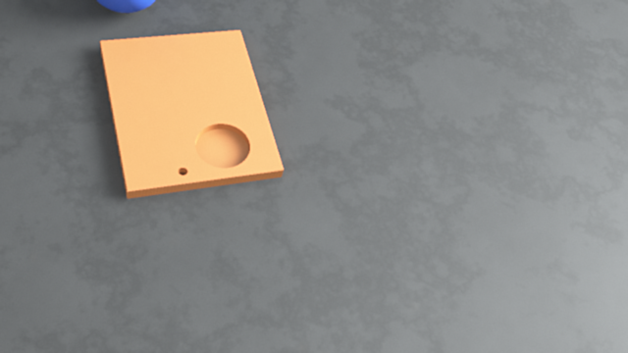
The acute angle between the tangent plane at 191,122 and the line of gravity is 90 deg.
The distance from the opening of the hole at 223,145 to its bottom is 0.2 inches.
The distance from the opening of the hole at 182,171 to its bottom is 0.2 inches.
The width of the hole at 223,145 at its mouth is 1.4 inches.
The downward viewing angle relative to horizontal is 54 deg.
